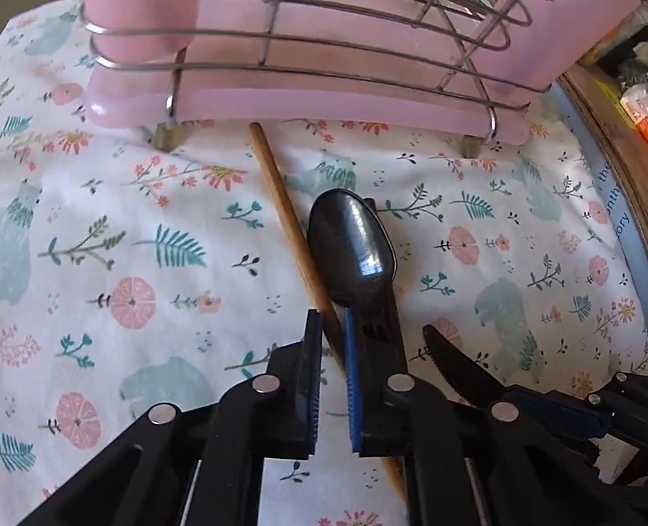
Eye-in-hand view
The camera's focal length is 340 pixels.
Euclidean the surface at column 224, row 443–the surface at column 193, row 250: 9 centimeters.
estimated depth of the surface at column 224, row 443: 6 centimeters.
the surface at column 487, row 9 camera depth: 10 centimeters.
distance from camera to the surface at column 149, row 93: 12 centimeters.
